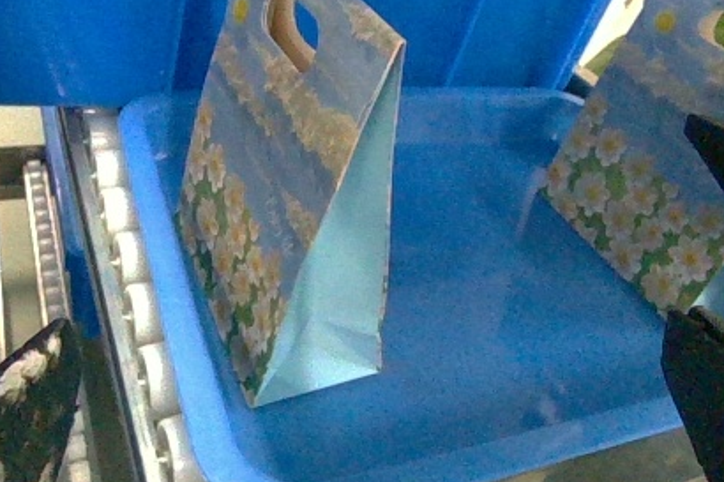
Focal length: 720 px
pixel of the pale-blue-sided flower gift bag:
x=295, y=166
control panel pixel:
no control panel in this image
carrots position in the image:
carrots not found
